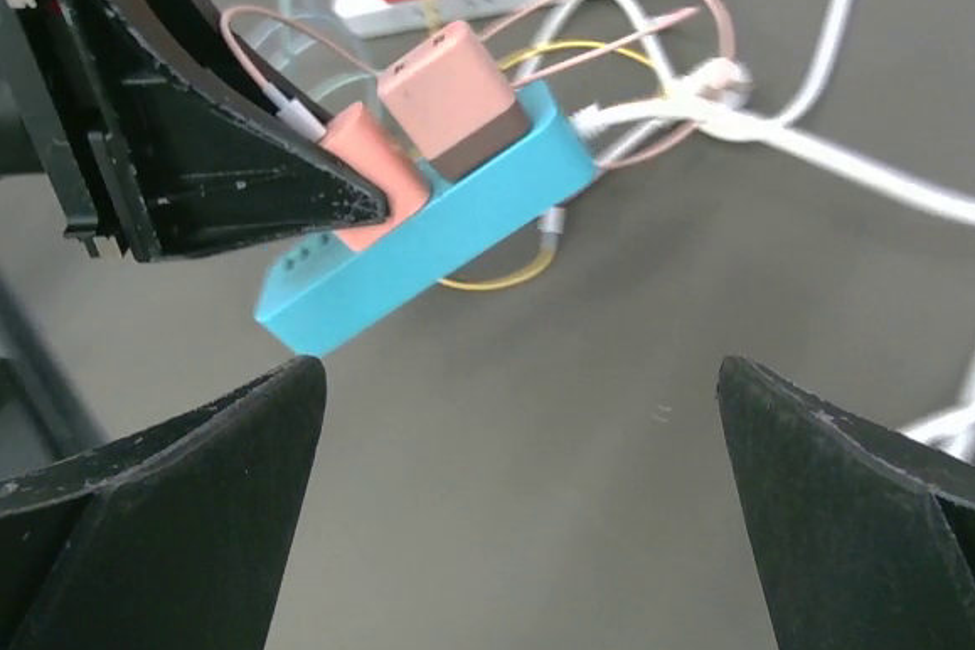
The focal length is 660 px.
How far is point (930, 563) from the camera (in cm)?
7.1
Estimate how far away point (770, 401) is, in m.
0.118
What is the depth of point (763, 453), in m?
0.121
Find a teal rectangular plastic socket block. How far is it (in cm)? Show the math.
Position in the image: (325, 290)
Edges: (268, 328), (572, 125)
Size in pixels = sqrt((572 - 268)^2 + (328 - 125)^2) = 366 px
Real size ≈ 15.2 cm
Distance = focal length * real size / size in pixels = 660 * 15.2 / 366 = 27.4 cm
